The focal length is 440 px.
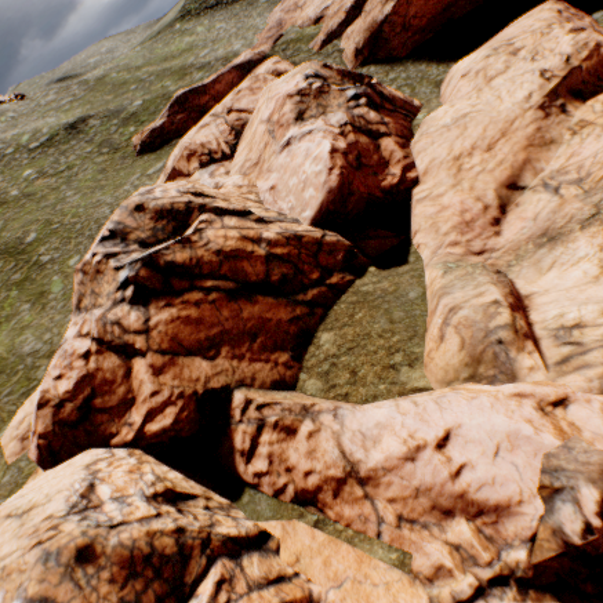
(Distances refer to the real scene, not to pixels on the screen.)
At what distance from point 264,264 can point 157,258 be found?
4.95 meters

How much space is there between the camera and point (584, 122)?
73.3 ft

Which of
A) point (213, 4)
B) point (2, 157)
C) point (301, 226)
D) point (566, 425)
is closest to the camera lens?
point (566, 425)

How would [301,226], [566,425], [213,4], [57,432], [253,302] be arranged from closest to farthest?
[566,425], [57,432], [253,302], [301,226], [213,4]

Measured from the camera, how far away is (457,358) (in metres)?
16.6

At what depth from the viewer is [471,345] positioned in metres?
16.2

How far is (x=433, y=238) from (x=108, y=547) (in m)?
18.5

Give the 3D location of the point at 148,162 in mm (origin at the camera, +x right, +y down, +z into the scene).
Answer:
(-14594, -13230, 40727)

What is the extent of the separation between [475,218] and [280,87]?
1703cm

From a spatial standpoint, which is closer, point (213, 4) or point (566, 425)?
point (566, 425)

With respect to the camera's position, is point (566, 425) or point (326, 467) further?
point (326, 467)

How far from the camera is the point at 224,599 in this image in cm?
1199

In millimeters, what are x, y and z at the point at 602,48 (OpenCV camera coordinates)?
(15392, -13015, 23528)

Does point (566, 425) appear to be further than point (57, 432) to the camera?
No

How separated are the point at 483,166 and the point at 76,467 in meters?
22.5

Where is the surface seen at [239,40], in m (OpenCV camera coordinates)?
(-7.81, -32.40, 53.75)

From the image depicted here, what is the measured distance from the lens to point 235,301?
19985mm

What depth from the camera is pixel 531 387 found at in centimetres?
1431

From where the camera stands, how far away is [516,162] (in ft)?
73.4

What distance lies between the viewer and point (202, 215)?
21954 mm

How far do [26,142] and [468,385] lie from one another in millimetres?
55119

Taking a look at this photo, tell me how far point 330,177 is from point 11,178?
39.6 meters

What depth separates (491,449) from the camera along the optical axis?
13753 mm
